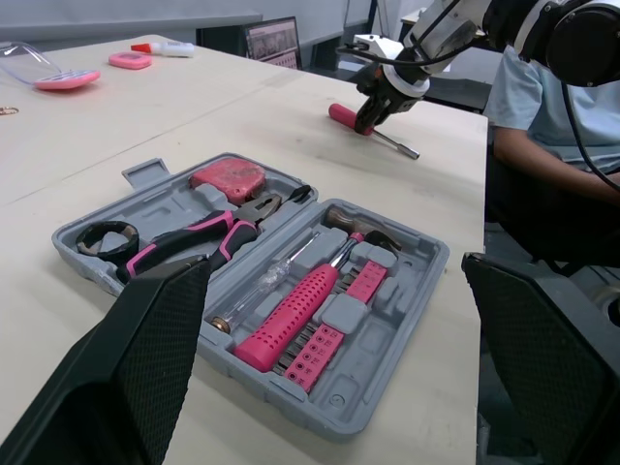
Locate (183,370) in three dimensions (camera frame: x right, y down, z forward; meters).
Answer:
(-0.027, 0.031, 0.083)

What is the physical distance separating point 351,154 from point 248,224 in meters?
0.240

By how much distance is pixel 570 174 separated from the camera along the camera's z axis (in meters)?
0.815

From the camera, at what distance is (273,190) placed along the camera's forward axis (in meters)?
0.381

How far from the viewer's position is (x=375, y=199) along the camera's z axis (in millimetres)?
417

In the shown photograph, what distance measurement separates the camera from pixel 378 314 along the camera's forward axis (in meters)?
0.257

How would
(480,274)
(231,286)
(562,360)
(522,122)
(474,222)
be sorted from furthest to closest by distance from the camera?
(522,122) > (474,222) > (231,286) > (480,274) > (562,360)

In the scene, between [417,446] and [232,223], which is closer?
[417,446]

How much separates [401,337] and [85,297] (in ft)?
0.683

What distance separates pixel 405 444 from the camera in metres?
0.201

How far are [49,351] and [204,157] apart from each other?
0.908ft

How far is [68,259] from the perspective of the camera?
25.5 centimetres

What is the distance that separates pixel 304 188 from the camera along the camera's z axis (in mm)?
353

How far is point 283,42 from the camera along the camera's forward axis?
3.933 ft

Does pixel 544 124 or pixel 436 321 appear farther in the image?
pixel 544 124

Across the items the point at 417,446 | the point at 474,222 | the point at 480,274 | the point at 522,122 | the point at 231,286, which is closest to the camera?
the point at 480,274

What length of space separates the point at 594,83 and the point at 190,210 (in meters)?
0.359

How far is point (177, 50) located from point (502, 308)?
2.880 ft

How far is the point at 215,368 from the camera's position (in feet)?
0.716

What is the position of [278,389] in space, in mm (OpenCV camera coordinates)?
(-15, 81, 193)

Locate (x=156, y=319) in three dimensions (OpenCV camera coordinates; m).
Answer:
(-0.028, 0.016, 0.069)

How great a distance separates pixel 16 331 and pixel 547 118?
1041 millimetres

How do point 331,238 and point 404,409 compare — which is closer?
point 404,409
